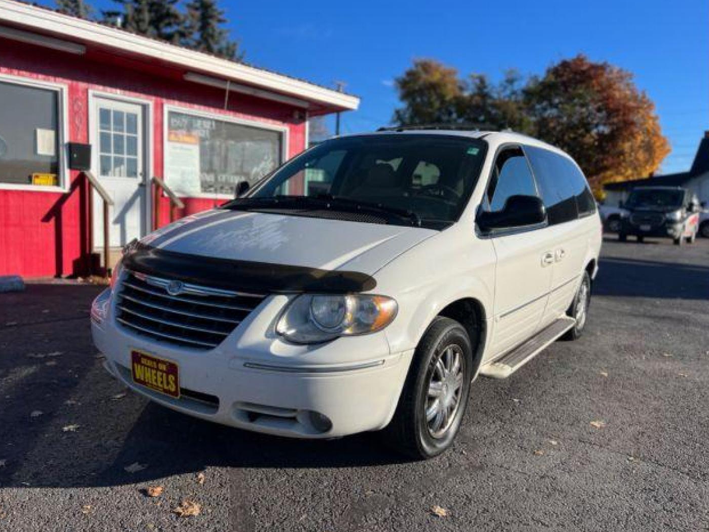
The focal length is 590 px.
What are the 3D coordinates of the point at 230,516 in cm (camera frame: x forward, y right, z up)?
(265, -56, -113)

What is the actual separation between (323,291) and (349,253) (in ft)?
1.05

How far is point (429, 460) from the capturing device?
3221 mm

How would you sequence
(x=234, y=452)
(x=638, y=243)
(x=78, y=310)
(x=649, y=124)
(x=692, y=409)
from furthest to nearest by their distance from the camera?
(x=649, y=124) → (x=638, y=243) → (x=78, y=310) → (x=692, y=409) → (x=234, y=452)

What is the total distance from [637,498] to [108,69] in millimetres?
8080

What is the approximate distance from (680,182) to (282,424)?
52219 millimetres

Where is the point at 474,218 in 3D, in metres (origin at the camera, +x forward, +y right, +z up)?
(3.50, 0.71, 0.28)

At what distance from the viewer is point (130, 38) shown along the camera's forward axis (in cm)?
760

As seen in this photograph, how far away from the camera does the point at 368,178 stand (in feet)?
13.5

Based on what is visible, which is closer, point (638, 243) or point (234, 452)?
point (234, 452)

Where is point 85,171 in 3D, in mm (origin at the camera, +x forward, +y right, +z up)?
(7999, -3656, 1288)

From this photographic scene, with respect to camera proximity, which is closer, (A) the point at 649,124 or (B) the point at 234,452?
(B) the point at 234,452

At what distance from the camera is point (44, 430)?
3428 millimetres

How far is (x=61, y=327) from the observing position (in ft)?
18.4

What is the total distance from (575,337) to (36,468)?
4976mm

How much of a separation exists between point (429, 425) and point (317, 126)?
197 ft

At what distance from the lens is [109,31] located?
7416 millimetres

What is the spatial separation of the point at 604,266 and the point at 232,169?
8370 millimetres

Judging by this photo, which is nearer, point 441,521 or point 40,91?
point 441,521

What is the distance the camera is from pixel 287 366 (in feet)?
8.35

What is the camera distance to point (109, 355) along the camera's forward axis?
3158 millimetres

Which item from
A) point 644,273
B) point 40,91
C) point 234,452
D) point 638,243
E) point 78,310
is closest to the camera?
point 234,452

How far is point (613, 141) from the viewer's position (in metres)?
30.6
